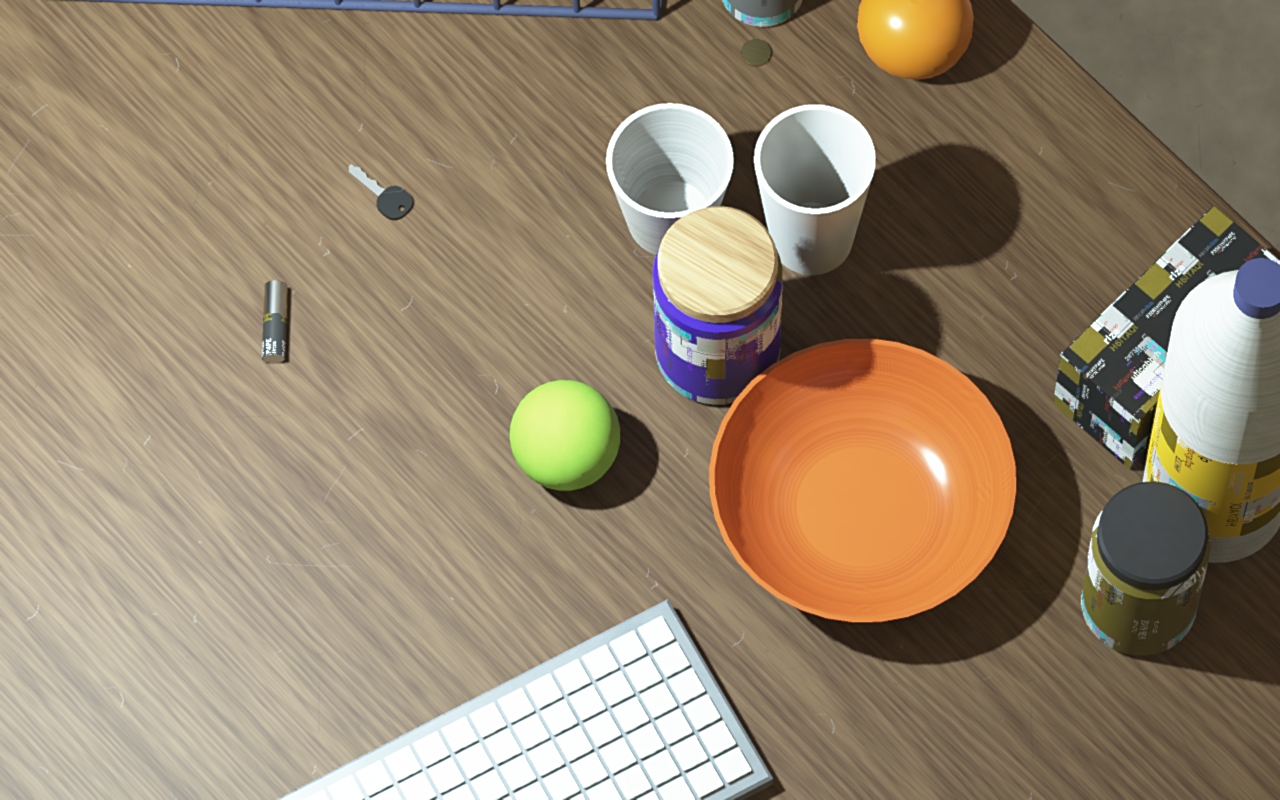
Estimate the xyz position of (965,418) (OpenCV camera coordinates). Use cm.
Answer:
(19.7, 1.1, 323.3)

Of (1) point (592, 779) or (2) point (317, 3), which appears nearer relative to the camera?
(1) point (592, 779)

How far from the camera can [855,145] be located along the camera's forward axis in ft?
10.62

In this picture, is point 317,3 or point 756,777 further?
point 317,3

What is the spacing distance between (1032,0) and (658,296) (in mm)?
1230

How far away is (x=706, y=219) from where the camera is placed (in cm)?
317.2

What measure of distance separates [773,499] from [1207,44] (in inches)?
47.10

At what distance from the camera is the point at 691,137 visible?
3281 millimetres

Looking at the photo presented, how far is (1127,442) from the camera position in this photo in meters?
3.22

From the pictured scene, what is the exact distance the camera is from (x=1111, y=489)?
324.5cm

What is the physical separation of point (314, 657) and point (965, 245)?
1.577 ft

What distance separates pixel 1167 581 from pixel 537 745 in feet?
1.27

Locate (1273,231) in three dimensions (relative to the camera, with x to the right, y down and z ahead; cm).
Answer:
(50.4, -13.4, 425.2)

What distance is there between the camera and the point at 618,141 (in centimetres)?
325.6

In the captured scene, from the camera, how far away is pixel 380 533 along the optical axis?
324.0 centimetres

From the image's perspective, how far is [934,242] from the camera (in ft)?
10.87
